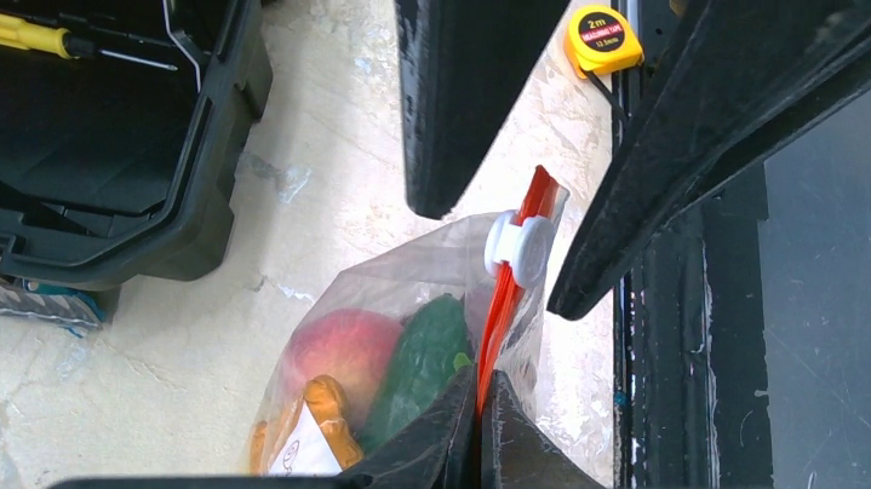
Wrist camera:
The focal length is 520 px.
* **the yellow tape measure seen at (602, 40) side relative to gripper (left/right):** right
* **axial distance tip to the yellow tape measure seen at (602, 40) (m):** 0.364
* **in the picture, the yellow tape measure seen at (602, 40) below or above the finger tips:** above
